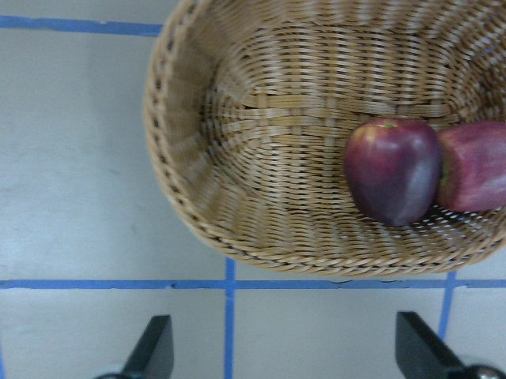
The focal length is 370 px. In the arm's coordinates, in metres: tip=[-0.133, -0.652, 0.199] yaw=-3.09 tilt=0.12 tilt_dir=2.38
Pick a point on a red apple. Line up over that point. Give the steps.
Red apple: at (392, 154)
Going straight down, the gripper lands at: (254, 224)
Offset right in the picture ≈ 0.105 m
Offset up in the picture ≈ 0.062 m
Picture right, in the arm's axes = (cos(yaw), sin(yaw)) = (cos(-3.09), sin(-3.09)) = (-0.999, -0.052)
Picture up, in the arm's axes = (-sin(yaw), cos(yaw)) = (0.052, -0.999)
Move = offset right * picture right + offset up * picture up = 0.105 * (-0.999, -0.052) + 0.062 * (0.052, -0.999) = (-0.102, -0.067) m
Goal = tip + move = (-0.133, -0.652) + (-0.102, -0.067) = (-0.235, -0.719) m
Distance to move = sqrt((-0.102)^2 + (-0.067)^2) = 0.122 m
Lined up before moving (within 0.02 m)? 0.122 >= 0.02, so no
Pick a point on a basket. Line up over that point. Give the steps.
Basket: at (261, 87)
Going straight down, the gripper lands at: (254, 224)
Offset right in the picture ≈ 0.009 m
Offset up in the picture ≈ 0.119 m
Picture right, in the arm's axes = (cos(yaw), sin(yaw)) = (cos(-3.09), sin(-3.09)) = (-0.999, -0.052)
Picture up, in the arm's axes = (-sin(yaw), cos(yaw)) = (0.052, -0.999)
Move = offset right * picture right + offset up * picture up = 0.009 * (-0.999, -0.052) + 0.119 * (0.052, -0.999) = (-0.003, -0.119) m
Goal = tip + move = (-0.133, -0.652) + (-0.003, -0.119) = (-0.136, -0.771) m
Distance to move = sqrt((-0.003)^2 + (-0.119)^2) = 0.119 m
Lined up before moving (within 0.02 m)? 0.119 >= 0.02, so no
